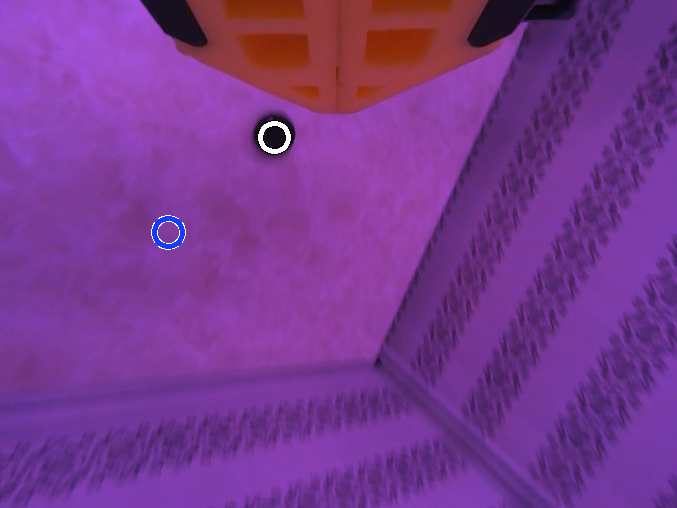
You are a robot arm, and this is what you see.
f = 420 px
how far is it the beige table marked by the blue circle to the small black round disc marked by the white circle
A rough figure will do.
The Euclidean distance from the beige table marked by the blue circle to the small black round disc marked by the white circle measures 16 centimetres.
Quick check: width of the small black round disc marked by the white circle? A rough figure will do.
The real-world width of the small black round disc marked by the white circle is close to 5 centimetres.
